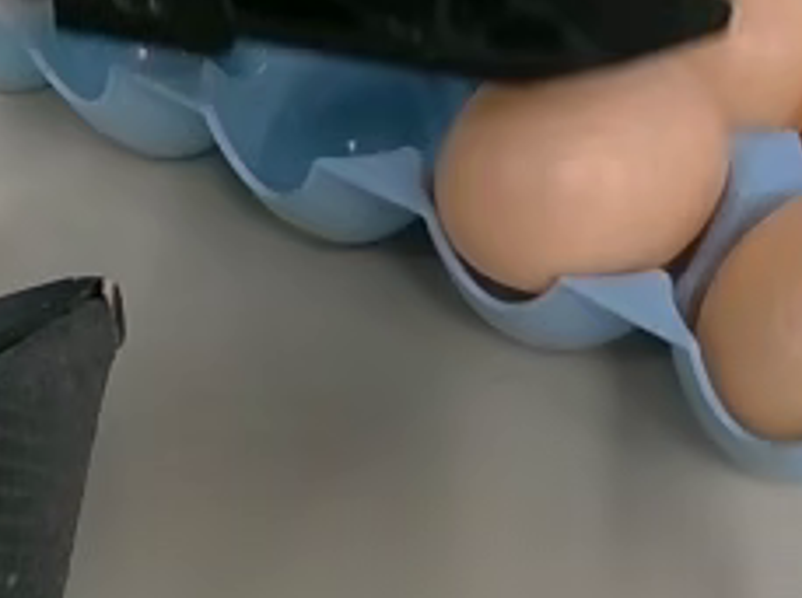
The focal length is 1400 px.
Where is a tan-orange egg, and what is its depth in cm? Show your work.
Location: (590, 173)
Edges: (439, 203), (729, 152)
Apparent size = sqrt((729 - 439)^2 + (203 - 152)^2) = 294 px
Real size ≈ 4.8 cm
Depth = focal length * real size / apparent size = 1400 * 4.8 / 294 = 22.9 cm
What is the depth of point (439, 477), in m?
0.218
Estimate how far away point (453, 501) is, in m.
0.215
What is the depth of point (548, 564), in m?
0.207
